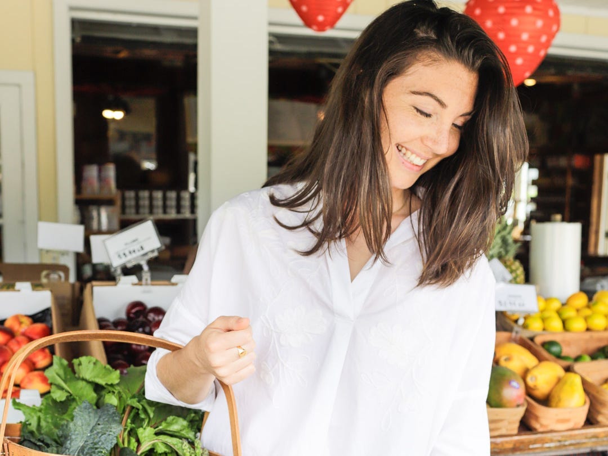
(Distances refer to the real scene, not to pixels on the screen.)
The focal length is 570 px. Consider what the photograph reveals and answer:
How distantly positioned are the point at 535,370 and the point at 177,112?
5.24 meters

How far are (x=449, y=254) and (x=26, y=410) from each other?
902mm

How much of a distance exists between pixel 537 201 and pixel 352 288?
6825 mm

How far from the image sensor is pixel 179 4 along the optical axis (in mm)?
3537

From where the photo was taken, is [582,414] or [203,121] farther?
[203,121]

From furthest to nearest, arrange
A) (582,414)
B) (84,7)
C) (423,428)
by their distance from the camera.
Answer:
(84,7) → (582,414) → (423,428)

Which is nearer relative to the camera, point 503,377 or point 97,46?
point 503,377

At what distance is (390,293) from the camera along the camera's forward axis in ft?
3.47

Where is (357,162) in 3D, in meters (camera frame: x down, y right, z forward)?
(-0.12, 0.10, 1.04)

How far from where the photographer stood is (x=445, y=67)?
3.30 feet

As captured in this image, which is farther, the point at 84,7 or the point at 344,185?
the point at 84,7

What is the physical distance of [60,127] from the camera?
11.4 feet

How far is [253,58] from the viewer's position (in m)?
1.96

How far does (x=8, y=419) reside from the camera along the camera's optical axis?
1503 millimetres

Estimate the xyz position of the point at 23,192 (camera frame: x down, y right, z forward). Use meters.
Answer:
(-0.23, -1.78, 3.59)

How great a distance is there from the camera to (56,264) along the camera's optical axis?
261 cm

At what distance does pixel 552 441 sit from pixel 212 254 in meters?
1.23

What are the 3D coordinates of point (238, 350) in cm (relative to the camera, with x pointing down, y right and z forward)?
(18, -10, 85)

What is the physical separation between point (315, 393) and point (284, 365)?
76mm

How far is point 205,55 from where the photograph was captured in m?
2.01

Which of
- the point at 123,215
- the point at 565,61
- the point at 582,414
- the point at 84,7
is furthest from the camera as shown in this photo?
the point at 123,215

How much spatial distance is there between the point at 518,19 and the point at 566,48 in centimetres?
288

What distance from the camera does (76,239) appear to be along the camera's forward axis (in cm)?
243
